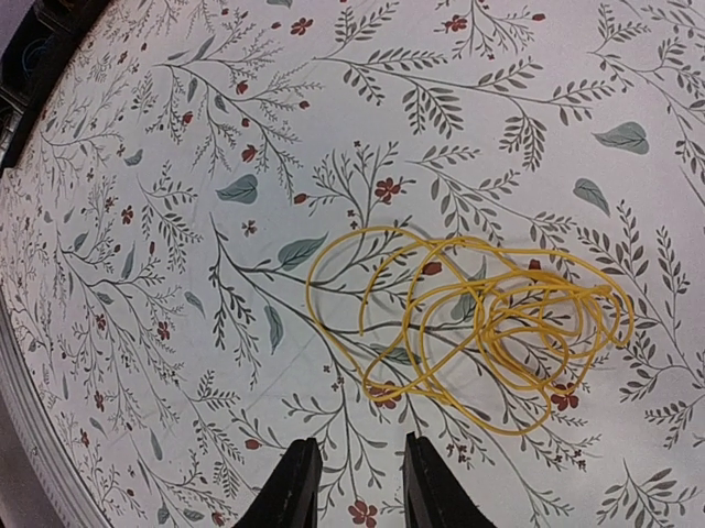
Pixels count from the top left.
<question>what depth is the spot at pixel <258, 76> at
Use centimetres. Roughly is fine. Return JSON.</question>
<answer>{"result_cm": 23}</answer>
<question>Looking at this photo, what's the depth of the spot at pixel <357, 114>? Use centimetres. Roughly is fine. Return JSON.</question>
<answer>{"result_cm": 20}</answer>
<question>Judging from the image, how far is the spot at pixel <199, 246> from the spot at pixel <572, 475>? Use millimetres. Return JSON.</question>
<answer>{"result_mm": 258}</answer>
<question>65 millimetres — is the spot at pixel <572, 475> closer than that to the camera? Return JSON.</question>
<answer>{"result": false}</answer>
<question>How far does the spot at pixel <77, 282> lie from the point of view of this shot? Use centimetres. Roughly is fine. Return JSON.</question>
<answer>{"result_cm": 29}</answer>
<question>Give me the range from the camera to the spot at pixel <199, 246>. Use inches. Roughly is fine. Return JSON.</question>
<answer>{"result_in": 9}</answer>
